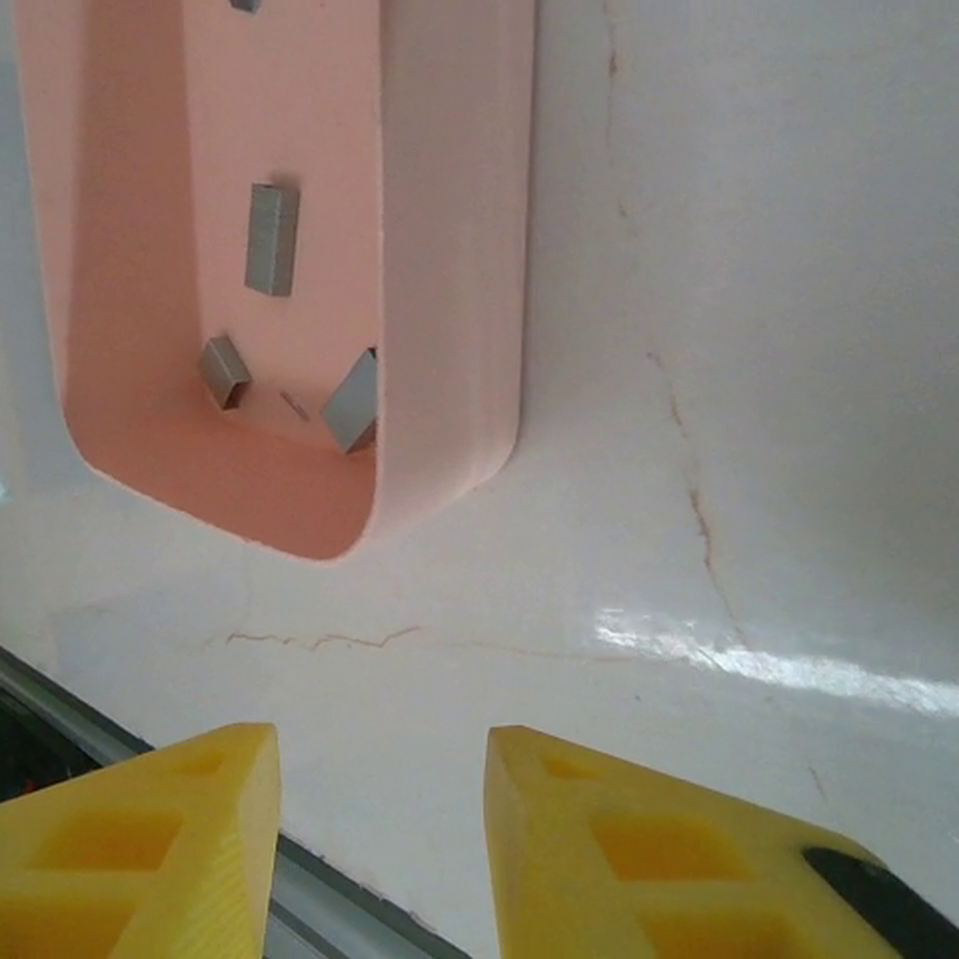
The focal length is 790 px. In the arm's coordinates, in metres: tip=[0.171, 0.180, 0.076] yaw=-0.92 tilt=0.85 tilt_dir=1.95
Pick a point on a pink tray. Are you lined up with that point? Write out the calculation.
Pink tray: pixel (386, 108)
Where the gripper would land if lowered straight down: (665, 606)
Gap right in the picture ≈ -0.024 m
Gap up in the picture ≈ 0.077 m
Picture right, in the arm's axes = (cos(yaw), sin(yaw)) = (cos(-0.92), sin(-0.92)) = (0.606, -0.796)
Picture up, in the arm's axes = (-sin(yaw), cos(yaw)) = (0.796, 0.606)
Move = gap right * picture right + gap up * picture up = -0.024 * (0.606, -0.796) + 0.077 * (0.796, 0.606) = (0.047, 0.066) m
Goal = tip + move = (0.171, 0.180) + (0.047, 0.066) = (0.218, 0.246) m
Length of the move = sqrt(0.047^2 + 0.066^2) = 0.081 m
Lined up (within 0.02 m)? 0.081 >= 0.02, so no
